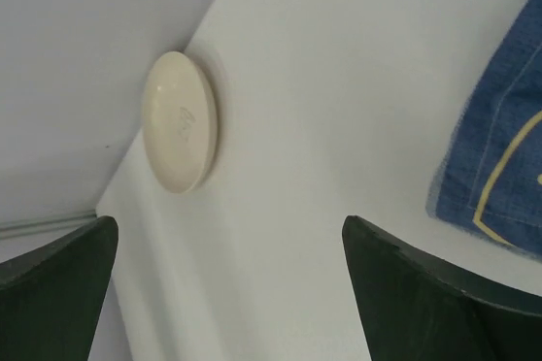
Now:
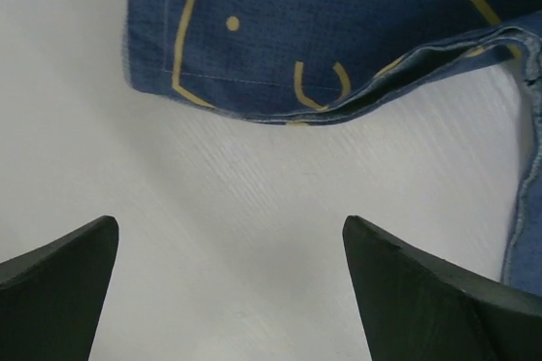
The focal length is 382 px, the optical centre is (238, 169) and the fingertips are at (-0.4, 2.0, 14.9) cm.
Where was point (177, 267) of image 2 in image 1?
out of view
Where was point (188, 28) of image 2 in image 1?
[499, 178]
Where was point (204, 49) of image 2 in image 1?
[511, 195]
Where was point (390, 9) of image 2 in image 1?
out of view
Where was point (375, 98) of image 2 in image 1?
out of view
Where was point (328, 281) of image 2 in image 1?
out of view
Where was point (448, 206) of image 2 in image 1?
out of view
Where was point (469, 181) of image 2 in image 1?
out of view
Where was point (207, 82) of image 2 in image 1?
[509, 222]
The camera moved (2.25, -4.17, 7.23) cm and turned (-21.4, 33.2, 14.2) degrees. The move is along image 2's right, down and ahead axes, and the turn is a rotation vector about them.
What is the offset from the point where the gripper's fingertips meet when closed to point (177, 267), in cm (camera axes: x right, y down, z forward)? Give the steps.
Same point in image 1: out of view, so can't triangulate
Estimated depth ≈ 29.4 cm
Right of the camera = (x - centre x) · depth / focal length = (177 - 238) · 29.4 / 382 = -4.7 cm
Down from the camera = (y - centre y) · depth / focal length = (267 - 169) · 29.4 / 382 = 7.5 cm
From the fingertips = (right, down, depth) - fingertips = (-4.7, 7.5, 29.4) - (-0.4, 2.0, 14.9) = (-4.3, 5.5, 14.5) cm
Between the fingers? no
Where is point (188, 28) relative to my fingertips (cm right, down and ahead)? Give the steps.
Same point in image 1: (499, 178)
Lens distortion: too large to triangulate
Estimated depth ≈ 18.8 cm
Right of the camera = (x - centre x) · depth / focal length = (188 - 238) · 18.8 / 382 = -2.5 cm
Down from the camera = (y - centre y) · depth / focal length = (28 - 169) · 18.8 / 382 = -6.9 cm
From the fingertips = (right, down, depth) - fingertips = (-2.5, -6.9, 18.8) - (-0.4, 2.0, 14.9) = (-2.1, -8.9, 3.9) cm
Between the fingers? no
